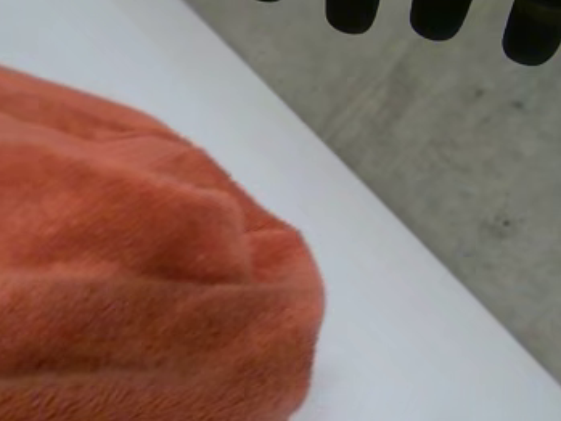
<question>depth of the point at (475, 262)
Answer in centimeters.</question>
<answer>around 67.9 centimeters</answer>
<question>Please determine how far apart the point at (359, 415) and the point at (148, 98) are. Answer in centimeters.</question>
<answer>around 33.8 centimeters</answer>
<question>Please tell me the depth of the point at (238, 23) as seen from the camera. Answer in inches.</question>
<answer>around 31.4 inches</answer>
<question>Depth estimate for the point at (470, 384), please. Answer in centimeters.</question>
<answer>around 51.5 centimeters</answer>
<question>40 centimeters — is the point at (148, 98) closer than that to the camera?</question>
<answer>no</answer>
